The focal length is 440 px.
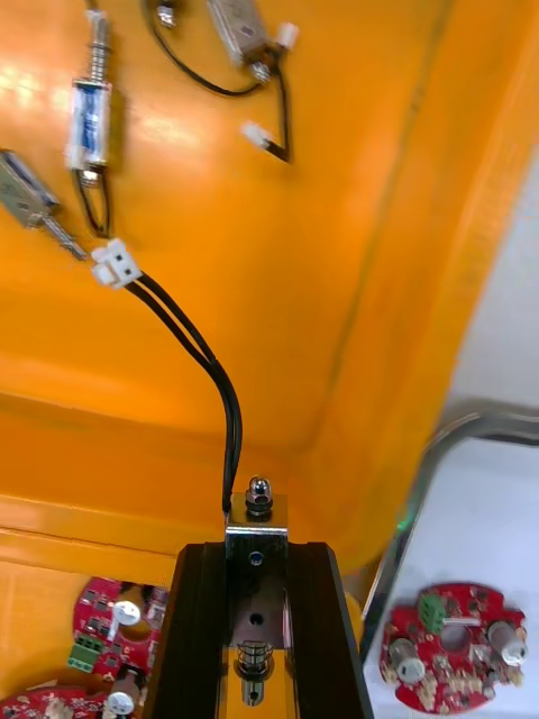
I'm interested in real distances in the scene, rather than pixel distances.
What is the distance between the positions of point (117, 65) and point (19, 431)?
161 mm

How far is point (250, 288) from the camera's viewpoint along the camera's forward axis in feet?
0.684

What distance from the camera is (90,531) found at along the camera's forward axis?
0.167m

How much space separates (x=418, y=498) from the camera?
0.227 metres

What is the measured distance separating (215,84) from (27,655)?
0.330 meters

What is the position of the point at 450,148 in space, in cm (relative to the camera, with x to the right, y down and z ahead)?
(6.9, -7.2, 15.8)

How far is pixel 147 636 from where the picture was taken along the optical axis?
0.256 metres

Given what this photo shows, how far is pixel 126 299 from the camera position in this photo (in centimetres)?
20.6

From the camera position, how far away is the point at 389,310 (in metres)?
0.180

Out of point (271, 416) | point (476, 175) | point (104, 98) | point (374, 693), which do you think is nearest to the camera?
point (476, 175)

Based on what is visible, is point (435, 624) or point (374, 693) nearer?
point (435, 624)

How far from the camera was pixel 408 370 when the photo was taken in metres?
0.156

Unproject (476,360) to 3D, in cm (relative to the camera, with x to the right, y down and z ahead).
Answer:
(11.2, 0.6, 22.7)

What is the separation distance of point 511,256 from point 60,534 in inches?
9.20

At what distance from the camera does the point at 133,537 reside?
6.64 inches

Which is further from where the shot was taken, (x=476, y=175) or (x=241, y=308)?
(x=241, y=308)

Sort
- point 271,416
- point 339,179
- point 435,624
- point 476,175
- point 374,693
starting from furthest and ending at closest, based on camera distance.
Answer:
1. point 374,693
2. point 435,624
3. point 271,416
4. point 339,179
5. point 476,175

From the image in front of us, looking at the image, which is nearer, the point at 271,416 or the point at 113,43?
the point at 113,43

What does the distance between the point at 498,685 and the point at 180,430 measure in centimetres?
28.3

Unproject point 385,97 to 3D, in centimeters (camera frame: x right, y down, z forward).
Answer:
(5.4, -10.8, 18.7)

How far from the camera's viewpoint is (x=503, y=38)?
0.139 m

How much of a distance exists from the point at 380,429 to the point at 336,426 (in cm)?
4.5

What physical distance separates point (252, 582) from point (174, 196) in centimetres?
15.8
